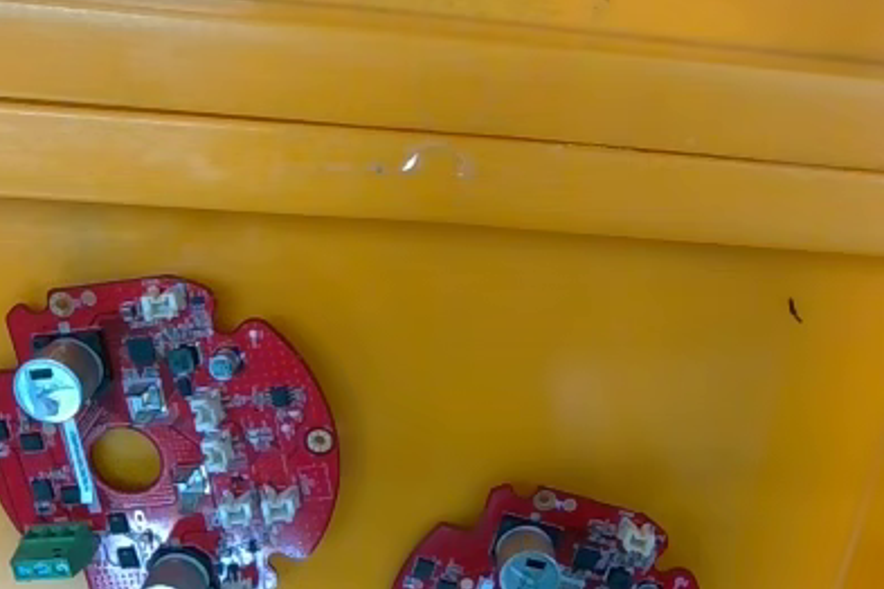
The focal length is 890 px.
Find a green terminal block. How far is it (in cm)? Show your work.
Position in the image: (41, 554)
Edge pixels: (13, 554), (94, 549)
Size in the image = sqrt((94 - 13)^2 + (554 - 549)^2) = 81 px
True size ≈ 1.9 cm
Depth = focal length * true size / size in the image = 890 * 1.9 / 81 = 20.9 cm
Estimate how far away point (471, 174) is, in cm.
14.9
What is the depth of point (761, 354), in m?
0.241
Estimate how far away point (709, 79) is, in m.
0.148
